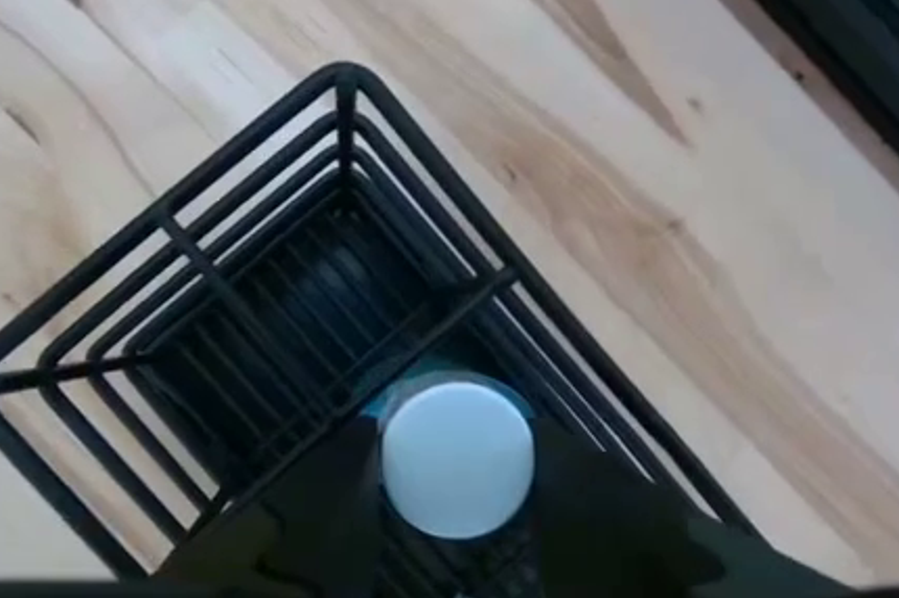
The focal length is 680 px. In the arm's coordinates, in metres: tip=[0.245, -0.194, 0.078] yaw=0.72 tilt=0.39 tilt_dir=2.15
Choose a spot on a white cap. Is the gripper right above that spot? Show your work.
White cap: at (458, 463)
Going straight down, the gripper lands at: (452, 443)
Offset right in the image: about -0.001 m
Offset up in the image: about 0.000 m
Image right, in the arm's axes = (cos(yaw), sin(yaw)) = (cos(0.72), sin(0.72)) = (0.752, 0.659)
Image up, in the arm's axes = (-sin(yaw), cos(yaw)) = (-0.659, 0.752)
Move = offset right * image right + offset up * image up = -0.001 * (0.752, 0.659) + 0.000 * (-0.659, 0.752) = (-0.001, -0.001) m
Goal = tip + move = (0.245, -0.194) + (-0.001, -0.001) = (0.244, -0.195) m
Length of the move = sqrt((-0.001)^2 + (-0.001)^2) = 0.001 m
Lined up (within 0.02 m)? 0.001 < 0.02, so yes
